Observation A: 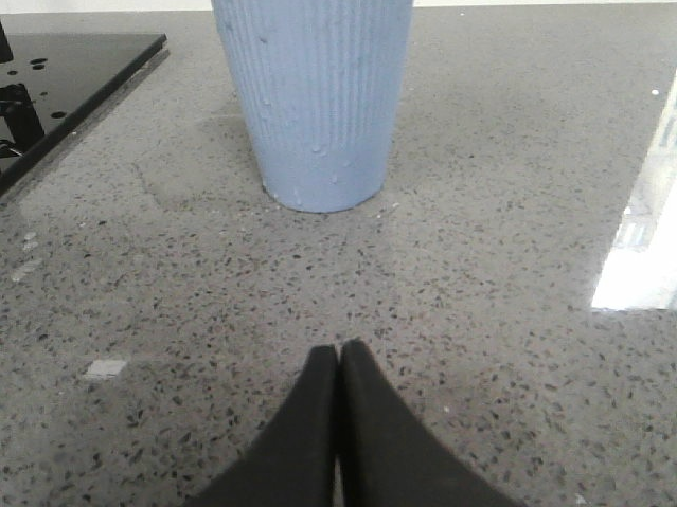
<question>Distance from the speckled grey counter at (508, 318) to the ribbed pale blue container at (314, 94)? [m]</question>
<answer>0.101</answer>
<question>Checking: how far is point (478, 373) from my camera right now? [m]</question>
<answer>0.157</answer>
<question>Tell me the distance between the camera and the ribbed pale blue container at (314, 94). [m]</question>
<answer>0.180</answer>
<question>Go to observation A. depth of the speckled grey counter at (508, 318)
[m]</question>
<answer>0.174</answer>
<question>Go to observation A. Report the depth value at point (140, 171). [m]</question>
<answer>0.260</answer>
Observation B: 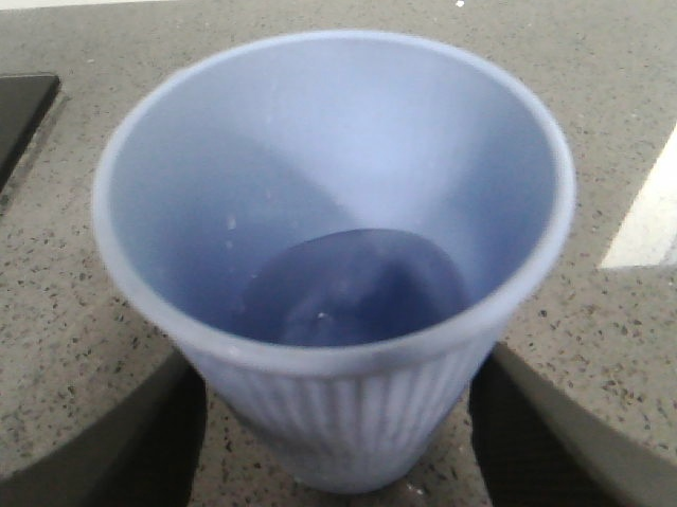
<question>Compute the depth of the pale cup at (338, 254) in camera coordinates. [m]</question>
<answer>0.154</answer>
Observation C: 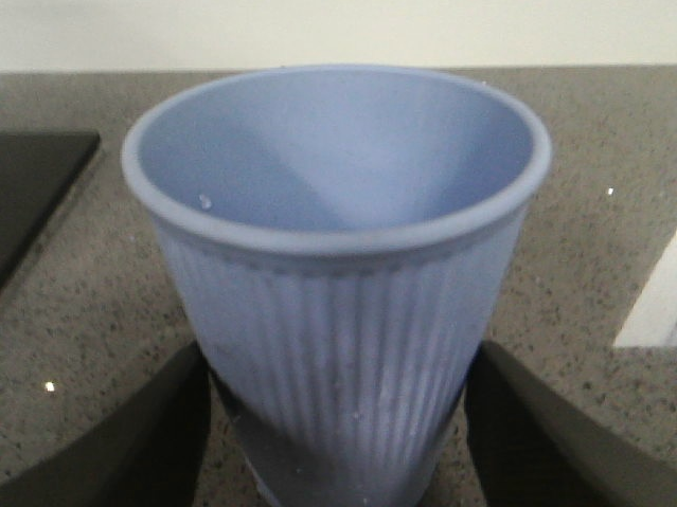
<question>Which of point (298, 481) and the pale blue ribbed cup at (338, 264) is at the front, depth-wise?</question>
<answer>pale blue ribbed cup at (338, 264)</answer>
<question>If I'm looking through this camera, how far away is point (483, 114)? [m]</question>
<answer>0.106</answer>
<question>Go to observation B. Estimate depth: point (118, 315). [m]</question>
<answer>0.201</answer>
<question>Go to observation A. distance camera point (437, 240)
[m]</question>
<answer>0.208</answer>
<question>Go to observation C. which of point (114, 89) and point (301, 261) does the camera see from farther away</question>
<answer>point (114, 89)</answer>
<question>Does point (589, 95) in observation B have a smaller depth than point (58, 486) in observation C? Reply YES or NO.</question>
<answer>NO</answer>
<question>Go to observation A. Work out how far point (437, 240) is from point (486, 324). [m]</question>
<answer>0.047</answer>
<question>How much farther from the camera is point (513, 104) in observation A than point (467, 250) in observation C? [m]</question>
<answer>0.242</answer>
